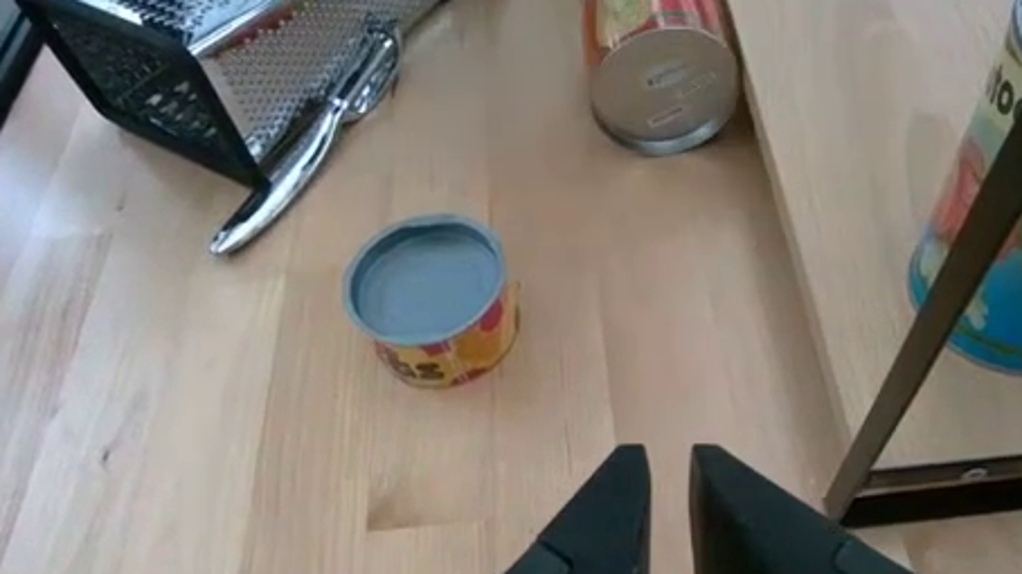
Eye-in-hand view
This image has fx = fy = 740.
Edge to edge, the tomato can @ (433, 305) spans 5.8 centimetres.
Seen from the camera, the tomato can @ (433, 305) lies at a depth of 28.7 centimetres.
